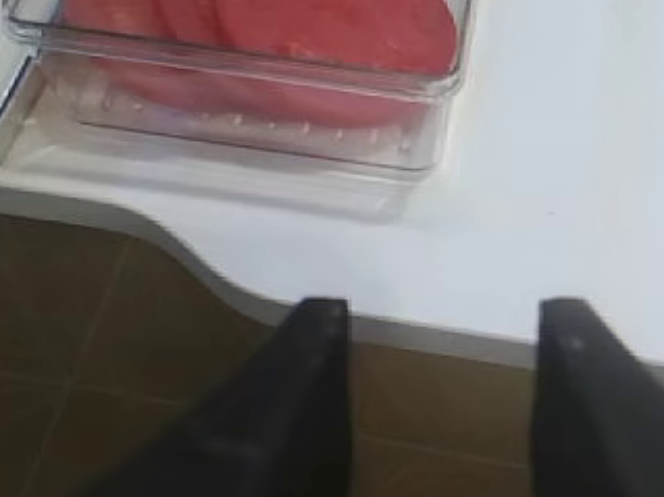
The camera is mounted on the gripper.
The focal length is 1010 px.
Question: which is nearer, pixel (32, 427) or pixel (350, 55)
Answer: Pixel (350, 55), it seems.

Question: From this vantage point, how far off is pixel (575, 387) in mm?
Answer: It's about 94 millimeters away.

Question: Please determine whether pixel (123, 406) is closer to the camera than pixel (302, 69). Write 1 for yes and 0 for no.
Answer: 0

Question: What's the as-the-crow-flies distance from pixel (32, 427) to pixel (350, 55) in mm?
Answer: Around 978 millimeters, point to point.

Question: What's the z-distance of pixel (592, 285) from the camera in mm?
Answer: About 288 millimeters from the camera.

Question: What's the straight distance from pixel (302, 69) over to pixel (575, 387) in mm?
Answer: I'd say 202 millimeters.

